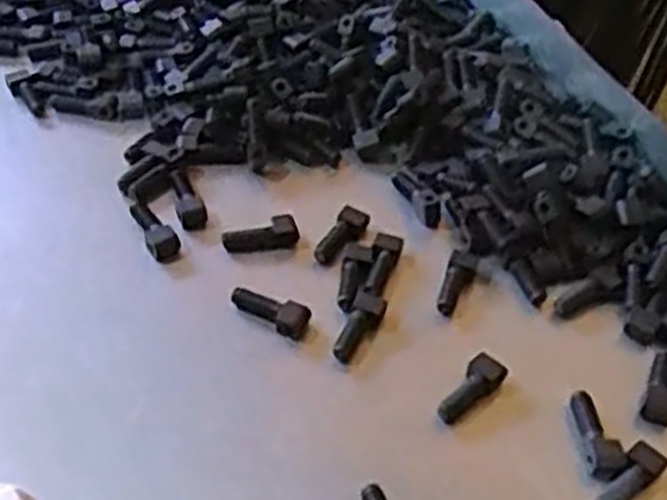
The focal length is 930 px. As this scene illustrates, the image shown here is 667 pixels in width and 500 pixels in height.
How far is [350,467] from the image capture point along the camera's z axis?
0.368m

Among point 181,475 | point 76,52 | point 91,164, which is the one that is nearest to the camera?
point 181,475

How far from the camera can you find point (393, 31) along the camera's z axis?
52.9 cm

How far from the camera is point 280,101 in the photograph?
0.489 m

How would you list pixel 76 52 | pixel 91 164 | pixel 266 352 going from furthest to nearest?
pixel 76 52, pixel 91 164, pixel 266 352

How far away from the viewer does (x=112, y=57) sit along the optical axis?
0.515 metres

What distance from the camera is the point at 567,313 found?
0.425 m

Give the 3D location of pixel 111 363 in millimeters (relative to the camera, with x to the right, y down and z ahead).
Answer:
(-92, 47, 379)

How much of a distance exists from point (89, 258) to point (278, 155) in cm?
11.5

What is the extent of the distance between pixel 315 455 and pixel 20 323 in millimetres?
136

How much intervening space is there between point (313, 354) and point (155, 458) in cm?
7.9

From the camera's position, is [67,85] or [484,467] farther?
[67,85]

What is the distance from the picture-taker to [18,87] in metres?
0.495

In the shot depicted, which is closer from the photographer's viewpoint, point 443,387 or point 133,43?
point 443,387

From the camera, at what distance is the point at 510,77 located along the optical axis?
0.505 metres

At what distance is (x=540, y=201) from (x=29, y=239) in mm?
240

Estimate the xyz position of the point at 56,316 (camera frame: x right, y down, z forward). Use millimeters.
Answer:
(-118, 28, 390)

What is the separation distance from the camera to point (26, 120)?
0.486 metres

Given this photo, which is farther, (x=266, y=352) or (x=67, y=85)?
(x=67, y=85)

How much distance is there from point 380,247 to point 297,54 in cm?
14.3

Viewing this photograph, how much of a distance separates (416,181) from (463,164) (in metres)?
0.025

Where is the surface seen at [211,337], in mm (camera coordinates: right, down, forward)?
(-52, 37, 394)

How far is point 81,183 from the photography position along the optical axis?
449 millimetres
